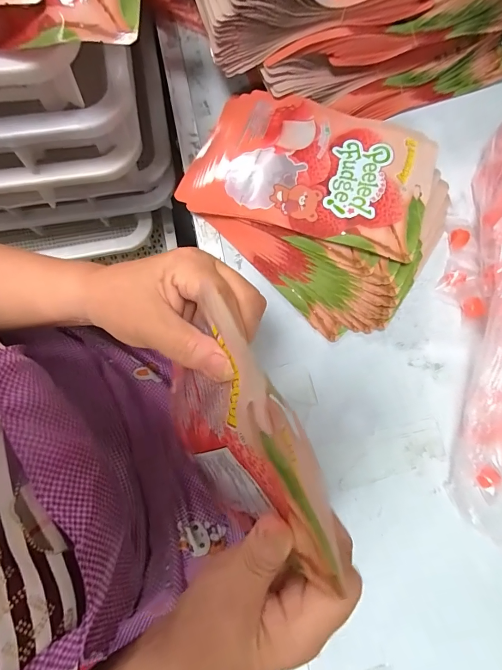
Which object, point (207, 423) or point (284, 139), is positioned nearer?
point (207, 423)

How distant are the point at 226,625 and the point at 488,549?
0.300 m

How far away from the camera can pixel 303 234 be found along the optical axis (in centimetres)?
36.1

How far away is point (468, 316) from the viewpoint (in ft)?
1.280

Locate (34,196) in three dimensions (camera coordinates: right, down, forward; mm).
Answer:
(-268, -172, 436)

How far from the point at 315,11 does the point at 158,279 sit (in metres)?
0.330

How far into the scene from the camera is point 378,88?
1.353 feet

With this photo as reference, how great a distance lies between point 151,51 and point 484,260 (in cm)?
48.9

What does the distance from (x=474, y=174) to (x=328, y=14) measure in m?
0.250

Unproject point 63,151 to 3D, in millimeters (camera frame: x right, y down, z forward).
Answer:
(-198, -193, 370)

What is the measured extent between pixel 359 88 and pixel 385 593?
53.0cm

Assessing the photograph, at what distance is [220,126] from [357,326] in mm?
278

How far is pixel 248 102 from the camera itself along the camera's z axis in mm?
401

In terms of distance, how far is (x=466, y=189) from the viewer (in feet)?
1.414

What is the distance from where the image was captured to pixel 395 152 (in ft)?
1.209

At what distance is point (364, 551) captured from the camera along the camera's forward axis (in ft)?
1.146

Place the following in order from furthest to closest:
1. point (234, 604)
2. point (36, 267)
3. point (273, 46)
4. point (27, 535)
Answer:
point (273, 46)
point (36, 267)
point (27, 535)
point (234, 604)

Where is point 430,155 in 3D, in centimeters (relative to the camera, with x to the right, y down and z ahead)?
(19.3, -19.4, 37.8)

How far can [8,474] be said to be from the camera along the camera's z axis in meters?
0.215

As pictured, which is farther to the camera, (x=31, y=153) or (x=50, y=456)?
(x=31, y=153)

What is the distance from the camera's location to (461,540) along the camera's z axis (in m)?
0.355

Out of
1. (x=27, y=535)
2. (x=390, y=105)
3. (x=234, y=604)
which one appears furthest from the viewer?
(x=390, y=105)
